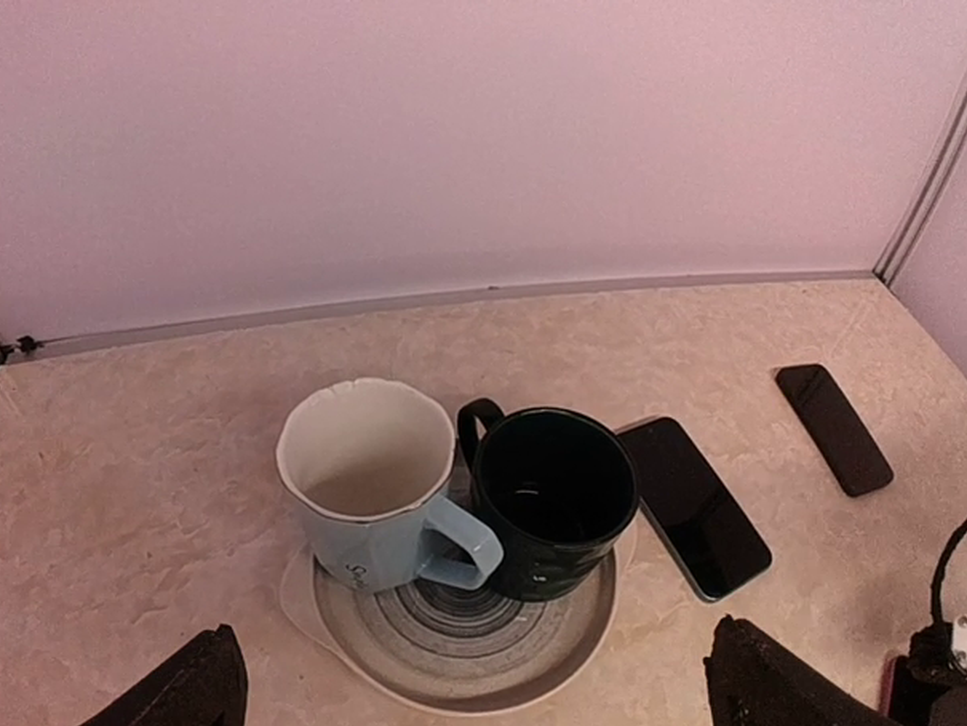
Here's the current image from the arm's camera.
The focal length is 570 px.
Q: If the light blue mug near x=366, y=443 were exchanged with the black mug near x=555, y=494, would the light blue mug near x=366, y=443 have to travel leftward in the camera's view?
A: No.
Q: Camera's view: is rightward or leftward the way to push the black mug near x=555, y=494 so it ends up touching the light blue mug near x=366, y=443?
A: Leftward.
